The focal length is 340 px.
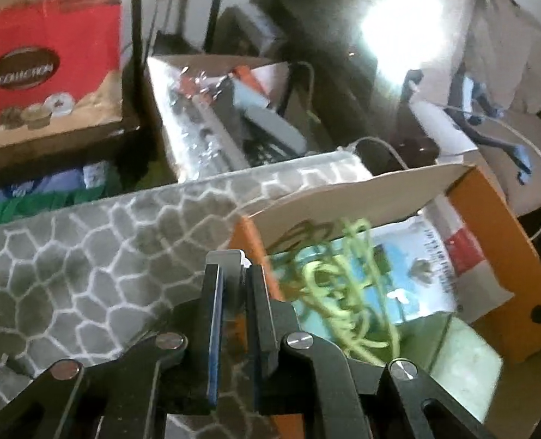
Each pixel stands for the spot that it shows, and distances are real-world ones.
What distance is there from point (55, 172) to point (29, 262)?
428 millimetres

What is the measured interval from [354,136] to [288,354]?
0.615m

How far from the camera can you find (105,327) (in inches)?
8.84

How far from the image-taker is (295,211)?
0.239 meters

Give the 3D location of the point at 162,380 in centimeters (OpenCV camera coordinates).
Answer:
(-2.4, 3.8, 7.0)

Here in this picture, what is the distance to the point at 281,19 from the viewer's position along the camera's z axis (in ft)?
2.694

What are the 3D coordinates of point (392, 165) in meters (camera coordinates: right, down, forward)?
(0.205, -0.086, 0.533)

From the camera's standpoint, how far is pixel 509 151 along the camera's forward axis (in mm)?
976

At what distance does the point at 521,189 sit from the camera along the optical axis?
93.5 centimetres

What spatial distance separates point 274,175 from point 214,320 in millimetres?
279

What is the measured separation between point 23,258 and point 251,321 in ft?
0.784

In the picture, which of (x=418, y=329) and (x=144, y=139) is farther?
(x=144, y=139)

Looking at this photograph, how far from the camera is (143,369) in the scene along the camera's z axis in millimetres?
67

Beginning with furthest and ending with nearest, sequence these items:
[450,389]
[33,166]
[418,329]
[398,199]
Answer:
[33,166] → [398,199] → [418,329] → [450,389]

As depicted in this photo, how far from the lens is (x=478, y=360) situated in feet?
0.670

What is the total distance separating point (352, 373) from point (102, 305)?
219 mm

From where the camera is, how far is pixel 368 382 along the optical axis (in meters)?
0.073

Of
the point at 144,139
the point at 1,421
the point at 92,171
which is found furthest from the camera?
the point at 92,171

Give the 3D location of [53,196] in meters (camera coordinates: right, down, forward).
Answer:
(-0.416, -0.038, 0.551)

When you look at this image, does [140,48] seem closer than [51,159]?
No

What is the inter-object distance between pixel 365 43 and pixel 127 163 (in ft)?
1.764

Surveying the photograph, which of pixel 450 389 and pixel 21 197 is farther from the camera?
pixel 21 197

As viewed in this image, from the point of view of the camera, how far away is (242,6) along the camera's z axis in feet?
2.870
